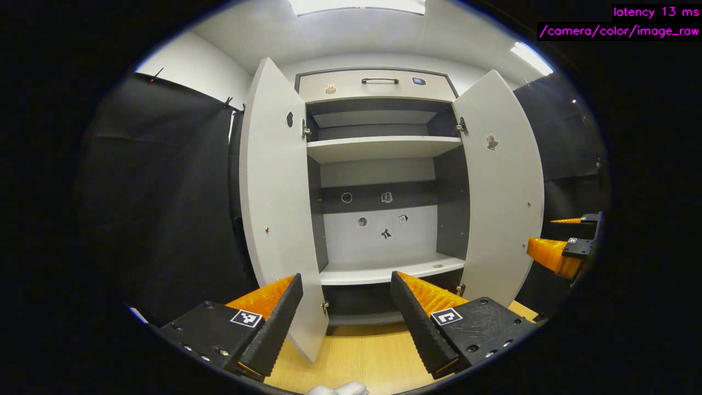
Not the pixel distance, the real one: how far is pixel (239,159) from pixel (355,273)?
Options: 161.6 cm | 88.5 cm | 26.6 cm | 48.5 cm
48.5 cm
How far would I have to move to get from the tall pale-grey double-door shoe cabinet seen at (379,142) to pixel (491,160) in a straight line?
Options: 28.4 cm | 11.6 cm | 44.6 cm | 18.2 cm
28.4 cm
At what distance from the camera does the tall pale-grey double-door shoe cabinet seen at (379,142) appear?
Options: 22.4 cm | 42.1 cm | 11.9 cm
42.1 cm
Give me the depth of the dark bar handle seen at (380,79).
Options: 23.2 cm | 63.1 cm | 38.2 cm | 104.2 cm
38.2 cm
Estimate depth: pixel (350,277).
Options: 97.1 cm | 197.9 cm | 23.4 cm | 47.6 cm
47.6 cm
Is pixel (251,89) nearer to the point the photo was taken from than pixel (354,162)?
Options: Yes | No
Yes
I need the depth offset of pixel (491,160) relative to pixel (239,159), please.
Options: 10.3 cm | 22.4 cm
10.3 cm
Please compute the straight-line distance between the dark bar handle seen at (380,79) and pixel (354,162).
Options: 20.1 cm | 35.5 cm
35.5 cm
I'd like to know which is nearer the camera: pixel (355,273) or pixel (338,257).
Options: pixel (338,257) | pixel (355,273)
pixel (355,273)
